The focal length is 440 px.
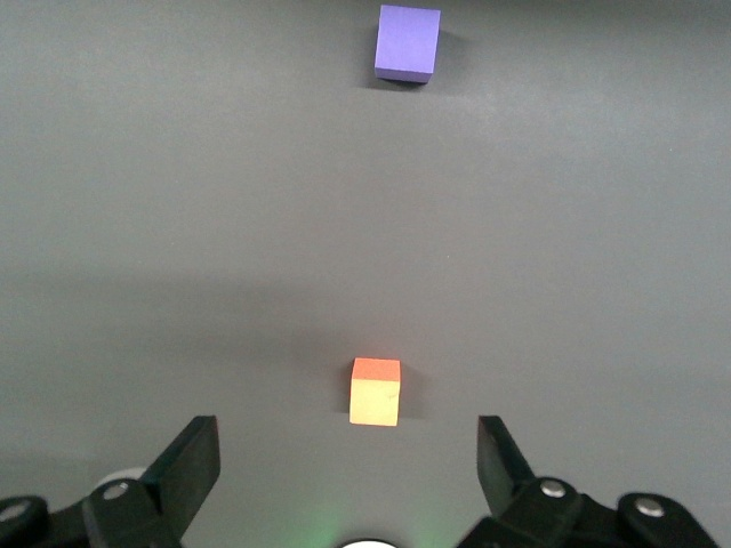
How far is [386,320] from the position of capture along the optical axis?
1.905ft

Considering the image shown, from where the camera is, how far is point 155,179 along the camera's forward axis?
55.1 centimetres

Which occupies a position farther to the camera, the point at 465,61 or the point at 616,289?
the point at 616,289

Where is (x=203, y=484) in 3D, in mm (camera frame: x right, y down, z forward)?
(-52, 66, 138)

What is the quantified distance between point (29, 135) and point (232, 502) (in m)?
0.574

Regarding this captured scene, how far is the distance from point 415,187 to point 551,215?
17.0 centimetres

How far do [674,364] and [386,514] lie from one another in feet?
1.482

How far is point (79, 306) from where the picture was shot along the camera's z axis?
1.960ft

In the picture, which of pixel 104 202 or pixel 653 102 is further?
pixel 104 202

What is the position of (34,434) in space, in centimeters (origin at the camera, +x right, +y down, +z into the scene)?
(-49.4, 23.5, 64.8)

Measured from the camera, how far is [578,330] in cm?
57.2

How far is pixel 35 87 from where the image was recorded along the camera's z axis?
53.1 centimetres

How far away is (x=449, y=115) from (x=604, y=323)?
1.084 feet

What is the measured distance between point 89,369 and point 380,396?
0.416 meters

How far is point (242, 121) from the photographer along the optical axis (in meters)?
0.529

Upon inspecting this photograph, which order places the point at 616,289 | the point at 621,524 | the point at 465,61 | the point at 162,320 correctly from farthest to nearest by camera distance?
1. the point at 162,320
2. the point at 616,289
3. the point at 465,61
4. the point at 621,524

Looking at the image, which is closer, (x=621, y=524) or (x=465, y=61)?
(x=621, y=524)

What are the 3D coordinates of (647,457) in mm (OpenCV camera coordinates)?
(389, 254, 611)

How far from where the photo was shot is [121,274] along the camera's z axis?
1.916ft

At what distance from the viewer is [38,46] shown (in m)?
0.519

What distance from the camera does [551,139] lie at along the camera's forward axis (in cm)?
51.7

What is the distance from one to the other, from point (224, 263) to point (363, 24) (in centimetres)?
33.3

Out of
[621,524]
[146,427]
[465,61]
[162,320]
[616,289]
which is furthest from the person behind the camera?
[146,427]
